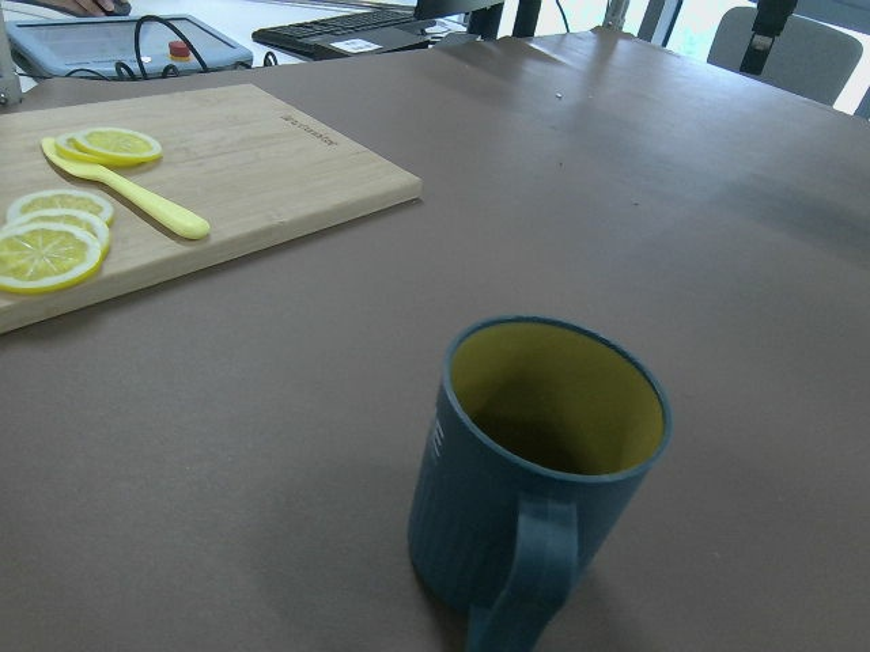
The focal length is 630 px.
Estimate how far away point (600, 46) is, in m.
1.176
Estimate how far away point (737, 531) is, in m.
0.310
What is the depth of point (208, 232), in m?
0.397
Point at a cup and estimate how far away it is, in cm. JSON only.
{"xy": [551, 427], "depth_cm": 27.4}
